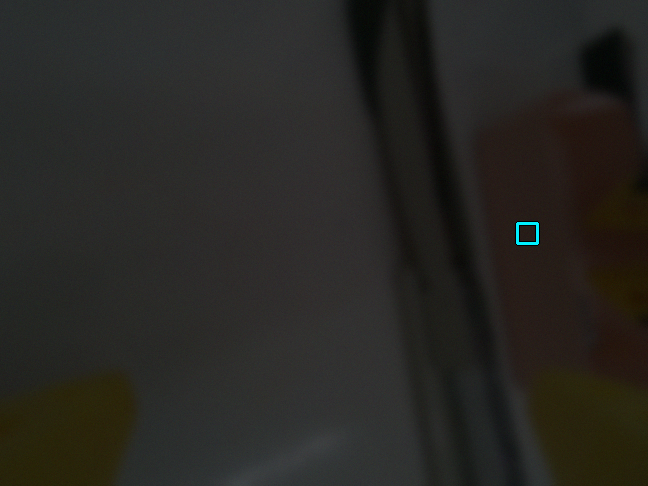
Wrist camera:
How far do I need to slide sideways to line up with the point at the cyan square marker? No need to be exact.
Right: 11 cm
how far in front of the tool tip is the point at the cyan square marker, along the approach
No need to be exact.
Approximately 12 cm
